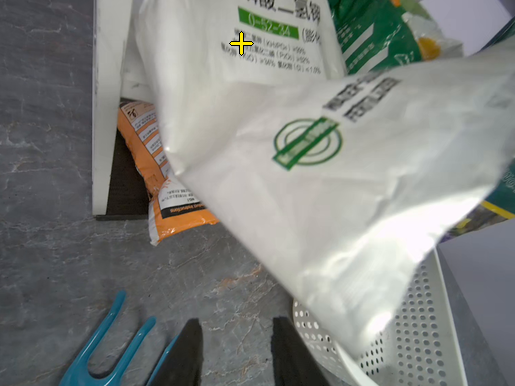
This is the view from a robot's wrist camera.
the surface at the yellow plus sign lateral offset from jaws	right 0.4 cm
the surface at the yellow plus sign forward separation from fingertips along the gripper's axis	9.0 cm
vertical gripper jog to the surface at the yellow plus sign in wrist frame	up 10.3 cm
